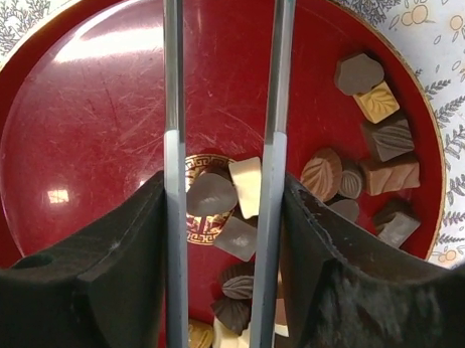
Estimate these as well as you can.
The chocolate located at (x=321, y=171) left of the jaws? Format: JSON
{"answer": false}

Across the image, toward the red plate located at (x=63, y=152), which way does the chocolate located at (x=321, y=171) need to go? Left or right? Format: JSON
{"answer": "left"}

